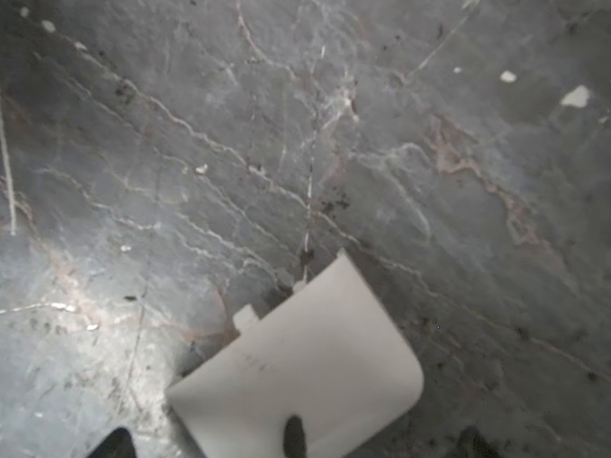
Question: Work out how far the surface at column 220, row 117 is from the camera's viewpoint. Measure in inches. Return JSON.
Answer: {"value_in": 4.1}

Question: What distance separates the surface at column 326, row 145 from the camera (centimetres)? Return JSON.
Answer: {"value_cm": 10.3}

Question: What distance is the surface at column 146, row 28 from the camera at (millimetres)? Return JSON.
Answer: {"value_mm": 103}

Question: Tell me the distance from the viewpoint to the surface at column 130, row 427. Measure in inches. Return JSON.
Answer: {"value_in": 4.4}

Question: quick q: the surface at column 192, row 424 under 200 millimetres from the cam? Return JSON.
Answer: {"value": true}

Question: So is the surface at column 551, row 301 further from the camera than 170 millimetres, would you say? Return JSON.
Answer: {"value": false}

